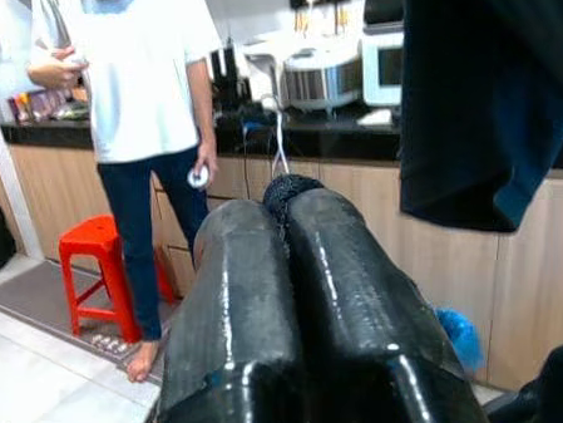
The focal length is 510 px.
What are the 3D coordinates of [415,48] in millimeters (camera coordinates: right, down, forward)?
(93, -114, 366)

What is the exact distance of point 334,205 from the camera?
86 millimetres

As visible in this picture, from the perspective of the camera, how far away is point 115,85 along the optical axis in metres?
1.359

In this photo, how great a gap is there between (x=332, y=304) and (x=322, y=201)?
25mm

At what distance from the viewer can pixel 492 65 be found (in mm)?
356

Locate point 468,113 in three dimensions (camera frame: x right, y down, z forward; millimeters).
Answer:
(130, -68, 365)

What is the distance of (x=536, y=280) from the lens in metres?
1.020

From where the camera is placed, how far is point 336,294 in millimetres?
68

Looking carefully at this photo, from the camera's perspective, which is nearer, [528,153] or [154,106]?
[528,153]

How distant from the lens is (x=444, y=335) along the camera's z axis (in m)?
0.072

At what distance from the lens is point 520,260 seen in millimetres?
1026

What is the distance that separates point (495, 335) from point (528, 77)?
2.807 ft

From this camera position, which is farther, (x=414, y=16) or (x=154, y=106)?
(x=154, y=106)

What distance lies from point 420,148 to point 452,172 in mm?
28

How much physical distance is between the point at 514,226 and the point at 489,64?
11.3 centimetres

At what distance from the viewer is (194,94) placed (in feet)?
4.870
